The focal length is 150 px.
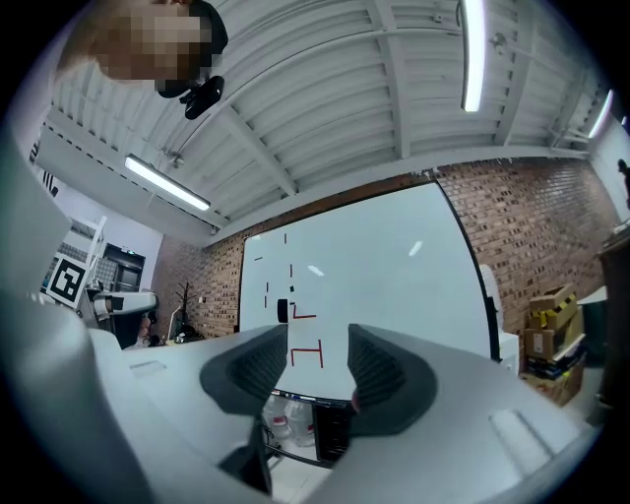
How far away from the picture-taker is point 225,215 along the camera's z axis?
8.156ft

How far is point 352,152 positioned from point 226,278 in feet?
8.094

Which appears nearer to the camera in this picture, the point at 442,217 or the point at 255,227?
the point at 442,217

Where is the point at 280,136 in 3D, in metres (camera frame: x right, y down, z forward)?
(-0.397, -1.281, 1.378)

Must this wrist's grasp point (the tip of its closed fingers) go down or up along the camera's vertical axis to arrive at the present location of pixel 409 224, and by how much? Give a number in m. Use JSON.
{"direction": "up", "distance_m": 0.169}

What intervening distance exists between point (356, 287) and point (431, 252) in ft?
1.089

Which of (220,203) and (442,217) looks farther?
(220,203)

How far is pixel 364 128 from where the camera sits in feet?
4.369

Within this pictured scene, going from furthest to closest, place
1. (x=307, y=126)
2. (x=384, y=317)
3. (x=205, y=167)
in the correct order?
1. (x=205, y=167)
2. (x=307, y=126)
3. (x=384, y=317)

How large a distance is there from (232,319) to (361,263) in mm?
1926

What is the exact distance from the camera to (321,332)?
57.5cm

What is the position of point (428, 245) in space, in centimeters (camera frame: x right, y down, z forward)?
(44.9, -2.6, 50.9)

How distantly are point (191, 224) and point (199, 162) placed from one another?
1.356m

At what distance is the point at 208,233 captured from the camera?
8.499 feet

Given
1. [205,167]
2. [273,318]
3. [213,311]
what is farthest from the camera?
[213,311]

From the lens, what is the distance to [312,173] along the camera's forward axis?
191.7 centimetres

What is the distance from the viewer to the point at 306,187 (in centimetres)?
210.7

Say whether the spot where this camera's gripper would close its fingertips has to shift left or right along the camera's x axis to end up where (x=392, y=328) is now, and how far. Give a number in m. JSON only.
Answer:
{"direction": "right", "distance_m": 0.285}

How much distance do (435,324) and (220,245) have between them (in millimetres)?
2906

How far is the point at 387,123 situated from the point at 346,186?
0.891 metres

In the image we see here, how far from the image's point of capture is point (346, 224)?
691 mm

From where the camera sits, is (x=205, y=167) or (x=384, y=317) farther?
(x=205, y=167)

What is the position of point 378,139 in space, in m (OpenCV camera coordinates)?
(0.748, -1.351, 1.452)

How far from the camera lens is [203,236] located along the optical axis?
249.5 centimetres

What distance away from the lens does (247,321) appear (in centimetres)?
74.6

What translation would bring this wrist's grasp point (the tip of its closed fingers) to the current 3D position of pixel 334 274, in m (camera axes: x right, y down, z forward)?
(0.086, 0.044, 0.532)

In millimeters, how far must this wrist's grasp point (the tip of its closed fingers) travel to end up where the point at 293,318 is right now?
601
